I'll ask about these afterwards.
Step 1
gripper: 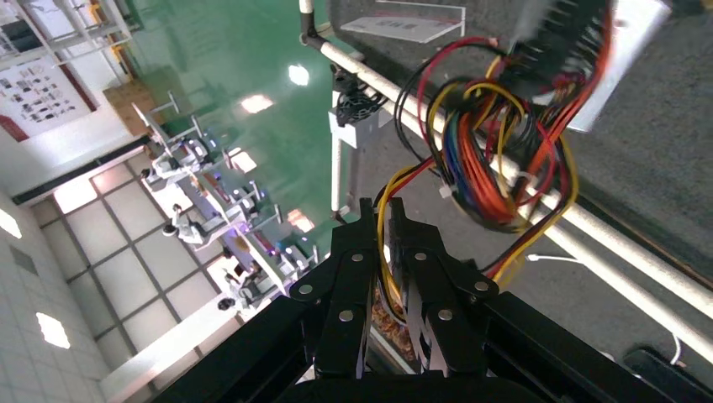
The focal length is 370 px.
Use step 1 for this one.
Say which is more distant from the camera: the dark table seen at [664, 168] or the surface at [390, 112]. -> the surface at [390, 112]
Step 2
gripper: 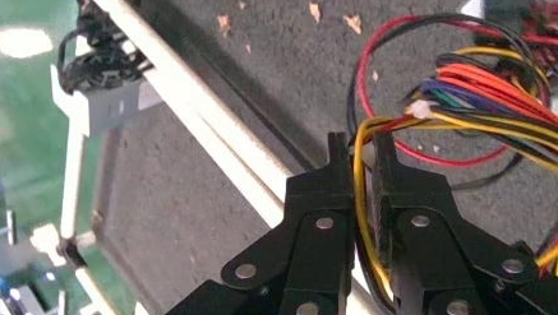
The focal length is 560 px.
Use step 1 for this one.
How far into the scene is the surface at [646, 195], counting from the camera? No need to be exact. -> 56 centimetres
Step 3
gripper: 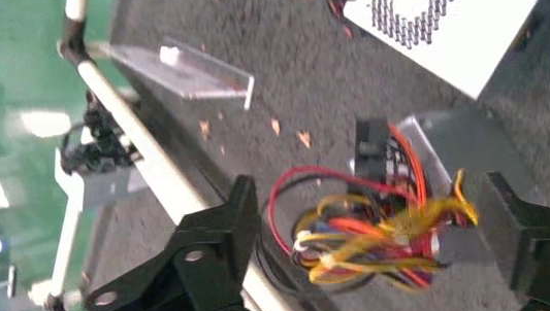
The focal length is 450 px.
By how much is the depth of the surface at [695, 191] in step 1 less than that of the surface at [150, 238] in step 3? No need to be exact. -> 46 centimetres
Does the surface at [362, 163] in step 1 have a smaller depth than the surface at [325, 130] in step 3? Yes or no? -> no
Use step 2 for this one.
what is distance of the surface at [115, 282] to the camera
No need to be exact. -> 137 centimetres
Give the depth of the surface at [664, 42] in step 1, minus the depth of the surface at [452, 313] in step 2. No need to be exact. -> 34 centimetres
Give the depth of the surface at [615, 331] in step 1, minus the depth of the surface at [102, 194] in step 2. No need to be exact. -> -46 centimetres
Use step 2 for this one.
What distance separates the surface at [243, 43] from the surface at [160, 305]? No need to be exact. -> 71 centimetres
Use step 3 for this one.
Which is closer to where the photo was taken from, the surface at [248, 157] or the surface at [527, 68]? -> the surface at [527, 68]
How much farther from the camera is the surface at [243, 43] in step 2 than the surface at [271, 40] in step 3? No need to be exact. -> 10 centimetres
